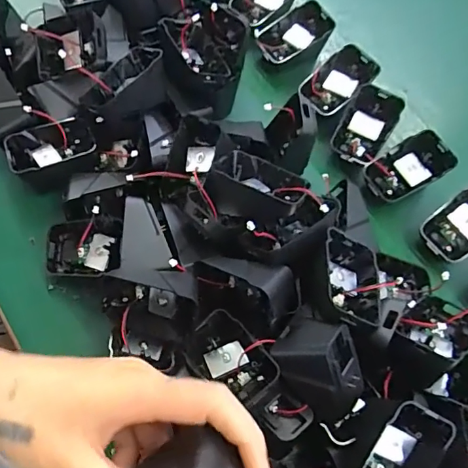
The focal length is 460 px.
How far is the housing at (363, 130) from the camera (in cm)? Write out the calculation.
Edges: (384, 90), (347, 163)
Real size ≈ 7.4 cm
Size in pixels = √((384 - 347)² + (163 - 90)²) = 82 px
Depth = focal length × real size / size in pixels = 460 × 7.4 / 82 = 41.5 cm
